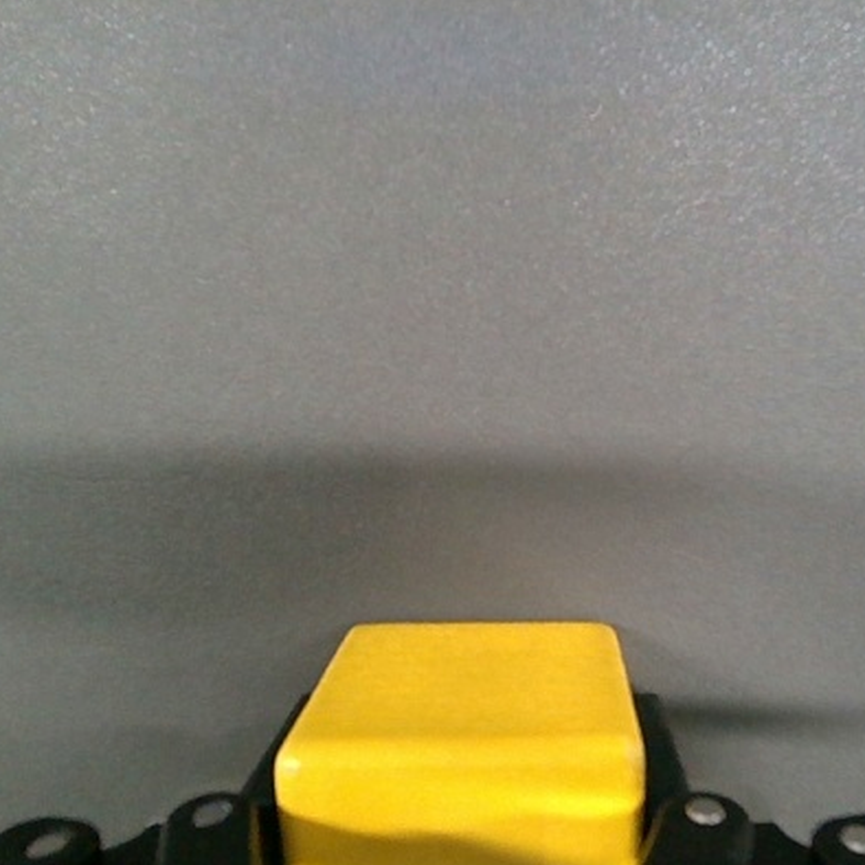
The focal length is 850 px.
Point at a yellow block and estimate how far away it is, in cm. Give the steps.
Location: (459, 769)
Edges: (279, 796), (642, 796)
Apparent size = 642 - 279 = 363 px
Real size ~ 4.9 cm
Depth = focal length * real size / apparent size = 850 * 4.9 / 363 = 11.5 cm
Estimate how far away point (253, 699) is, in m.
0.17
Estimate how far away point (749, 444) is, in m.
0.16
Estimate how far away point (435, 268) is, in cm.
15.4
